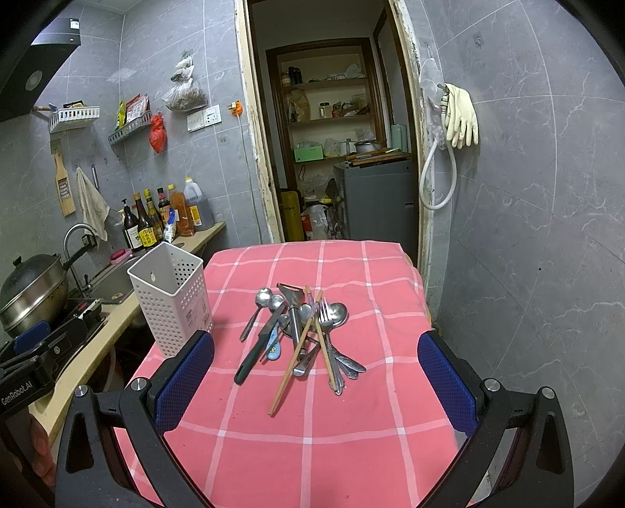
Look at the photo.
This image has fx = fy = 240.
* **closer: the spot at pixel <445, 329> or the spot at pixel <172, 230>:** the spot at pixel <172, 230>
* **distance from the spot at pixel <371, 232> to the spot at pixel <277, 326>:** 115.3 cm
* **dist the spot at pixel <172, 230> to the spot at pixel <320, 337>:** 90.8 cm
